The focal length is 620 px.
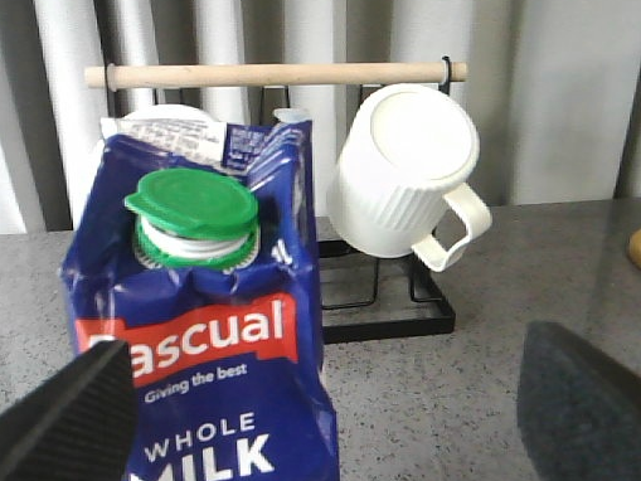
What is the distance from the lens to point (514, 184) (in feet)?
2.158

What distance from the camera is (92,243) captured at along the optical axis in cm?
14.7

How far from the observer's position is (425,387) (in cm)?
38.2

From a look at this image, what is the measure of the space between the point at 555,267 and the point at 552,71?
20.2 cm

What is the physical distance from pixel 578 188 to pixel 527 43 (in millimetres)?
166

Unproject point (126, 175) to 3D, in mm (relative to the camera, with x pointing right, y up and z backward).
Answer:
(-50, 17, -163)

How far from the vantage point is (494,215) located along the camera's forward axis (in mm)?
628

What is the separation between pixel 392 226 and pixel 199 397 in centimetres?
24.2

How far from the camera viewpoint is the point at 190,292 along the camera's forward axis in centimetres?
14.7

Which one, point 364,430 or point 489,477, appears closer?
point 489,477

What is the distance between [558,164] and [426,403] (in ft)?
1.220

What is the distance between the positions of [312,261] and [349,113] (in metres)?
0.451

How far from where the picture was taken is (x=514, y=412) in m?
0.363

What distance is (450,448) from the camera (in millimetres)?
338

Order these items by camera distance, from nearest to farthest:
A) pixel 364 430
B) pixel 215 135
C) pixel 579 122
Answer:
pixel 215 135 → pixel 364 430 → pixel 579 122

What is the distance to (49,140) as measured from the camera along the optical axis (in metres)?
0.566

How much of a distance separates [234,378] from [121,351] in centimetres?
6.2

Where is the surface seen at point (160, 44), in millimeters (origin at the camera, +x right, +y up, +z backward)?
(-134, 165, -520)

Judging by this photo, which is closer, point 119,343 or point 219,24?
point 119,343

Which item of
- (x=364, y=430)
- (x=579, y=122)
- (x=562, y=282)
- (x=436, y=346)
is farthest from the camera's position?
(x=579, y=122)

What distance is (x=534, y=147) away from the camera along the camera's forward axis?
0.634m

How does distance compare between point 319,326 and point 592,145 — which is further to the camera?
point 592,145

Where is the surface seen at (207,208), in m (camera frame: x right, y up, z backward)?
(-0.027, 0.008, -0.150)
